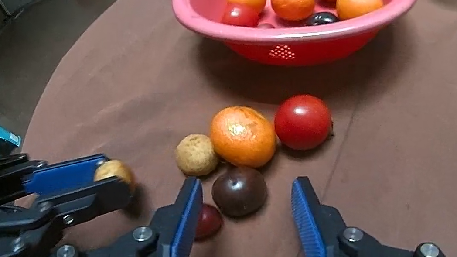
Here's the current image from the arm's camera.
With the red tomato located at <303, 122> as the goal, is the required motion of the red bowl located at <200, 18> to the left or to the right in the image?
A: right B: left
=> A: right
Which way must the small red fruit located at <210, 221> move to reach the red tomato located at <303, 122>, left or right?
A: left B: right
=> B: right
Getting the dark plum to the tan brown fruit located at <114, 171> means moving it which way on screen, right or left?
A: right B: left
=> B: left
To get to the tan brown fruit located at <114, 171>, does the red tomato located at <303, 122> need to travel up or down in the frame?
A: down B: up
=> A: down
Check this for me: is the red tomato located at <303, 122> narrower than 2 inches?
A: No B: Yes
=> B: Yes
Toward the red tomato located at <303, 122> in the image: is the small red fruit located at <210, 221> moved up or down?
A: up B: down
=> A: up
